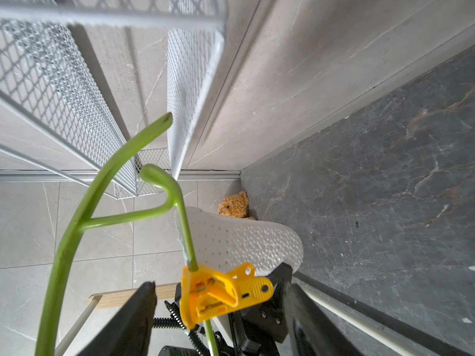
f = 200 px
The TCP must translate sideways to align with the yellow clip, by 0.5cm left.
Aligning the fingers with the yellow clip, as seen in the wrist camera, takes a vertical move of 4.1cm down.
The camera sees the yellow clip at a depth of 13.9cm.
